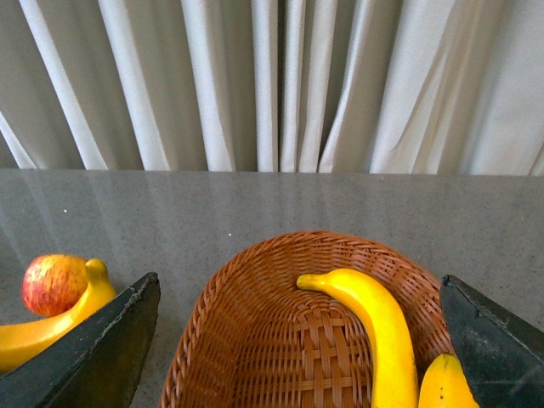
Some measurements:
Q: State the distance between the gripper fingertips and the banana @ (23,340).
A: It measures 33.7 centimetres.
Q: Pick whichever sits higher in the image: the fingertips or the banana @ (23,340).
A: The fingertips are higher in the image.
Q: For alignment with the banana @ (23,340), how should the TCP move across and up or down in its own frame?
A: The gripper should go 24.1 centimetres to the left and 19.5 centimetres down.
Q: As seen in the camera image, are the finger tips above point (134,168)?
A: No.
